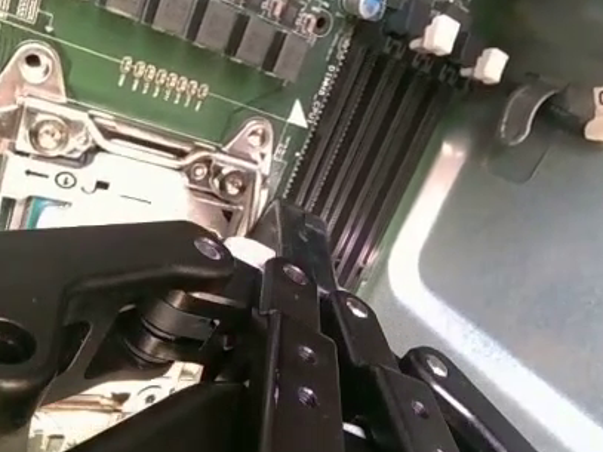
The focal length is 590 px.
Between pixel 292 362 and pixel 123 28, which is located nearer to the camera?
pixel 292 362

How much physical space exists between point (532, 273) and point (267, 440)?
115 millimetres

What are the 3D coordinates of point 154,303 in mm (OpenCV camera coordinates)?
(-25, 13, 98)

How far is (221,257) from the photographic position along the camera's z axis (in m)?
0.109

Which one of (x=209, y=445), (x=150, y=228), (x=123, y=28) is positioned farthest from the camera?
(x=123, y=28)

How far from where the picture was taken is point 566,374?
14.9cm

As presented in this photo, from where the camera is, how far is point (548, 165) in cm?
16.5

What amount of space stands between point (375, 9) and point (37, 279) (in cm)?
10.7

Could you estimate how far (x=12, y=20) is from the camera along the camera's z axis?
0.117m

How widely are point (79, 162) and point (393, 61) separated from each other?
0.281 ft

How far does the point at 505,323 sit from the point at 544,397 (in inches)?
0.90

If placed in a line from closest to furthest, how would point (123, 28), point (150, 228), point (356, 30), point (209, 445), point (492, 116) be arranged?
point (209, 445)
point (150, 228)
point (123, 28)
point (356, 30)
point (492, 116)

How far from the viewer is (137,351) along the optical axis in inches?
3.97

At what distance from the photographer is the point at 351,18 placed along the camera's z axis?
0.154m

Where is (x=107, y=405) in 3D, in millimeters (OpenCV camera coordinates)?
(-55, 51, 160)

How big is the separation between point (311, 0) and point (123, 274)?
0.091m

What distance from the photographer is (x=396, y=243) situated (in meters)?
0.196

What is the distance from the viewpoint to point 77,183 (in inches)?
5.15

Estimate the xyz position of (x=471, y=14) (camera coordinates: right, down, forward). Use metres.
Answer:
(0.048, -0.060, 0.173)

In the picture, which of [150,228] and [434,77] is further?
[434,77]

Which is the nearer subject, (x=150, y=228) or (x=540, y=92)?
(x=150, y=228)

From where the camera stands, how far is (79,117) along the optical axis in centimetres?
12.7

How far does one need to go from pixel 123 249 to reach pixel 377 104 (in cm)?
9.6
